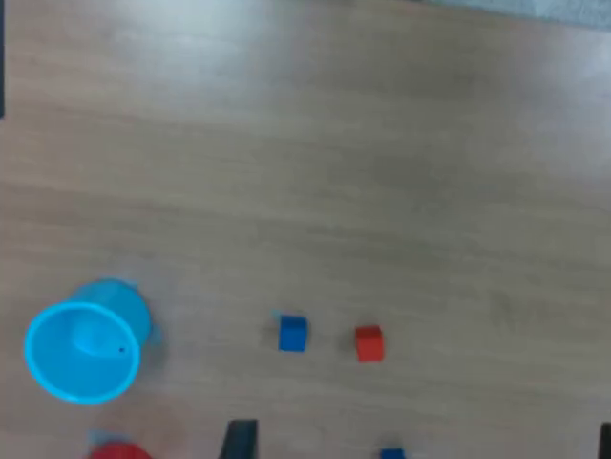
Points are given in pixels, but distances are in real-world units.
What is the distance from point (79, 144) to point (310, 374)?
12.45 inches

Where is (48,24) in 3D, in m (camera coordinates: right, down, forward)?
(-0.220, -0.177, 0.506)

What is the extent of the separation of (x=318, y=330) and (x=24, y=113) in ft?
1.115

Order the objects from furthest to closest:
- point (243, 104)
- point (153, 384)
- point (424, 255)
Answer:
1. point (153, 384)
2. point (424, 255)
3. point (243, 104)

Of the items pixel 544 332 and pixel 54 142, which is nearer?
pixel 54 142

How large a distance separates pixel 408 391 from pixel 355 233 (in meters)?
0.181

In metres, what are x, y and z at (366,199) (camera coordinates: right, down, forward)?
(0.058, -0.030, 0.551)

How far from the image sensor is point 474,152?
1.771 ft

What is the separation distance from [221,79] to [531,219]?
0.317m

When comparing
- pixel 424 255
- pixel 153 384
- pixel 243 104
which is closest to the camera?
pixel 243 104

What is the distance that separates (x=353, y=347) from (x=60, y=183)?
0.324m

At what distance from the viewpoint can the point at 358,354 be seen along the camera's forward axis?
56.8cm

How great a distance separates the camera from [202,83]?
0.520 metres

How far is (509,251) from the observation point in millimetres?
567

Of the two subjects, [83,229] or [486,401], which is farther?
[486,401]

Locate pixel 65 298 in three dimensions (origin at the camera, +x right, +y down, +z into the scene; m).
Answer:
(-0.234, 0.066, 0.575)

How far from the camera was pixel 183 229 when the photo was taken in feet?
1.828

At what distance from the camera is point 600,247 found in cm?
56.7

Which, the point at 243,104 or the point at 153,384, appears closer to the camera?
the point at 243,104

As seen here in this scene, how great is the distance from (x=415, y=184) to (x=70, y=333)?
1.200 ft

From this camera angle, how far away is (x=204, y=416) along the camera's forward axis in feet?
2.017

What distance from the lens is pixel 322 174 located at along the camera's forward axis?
0.544 meters

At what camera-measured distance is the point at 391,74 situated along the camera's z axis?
0.520m
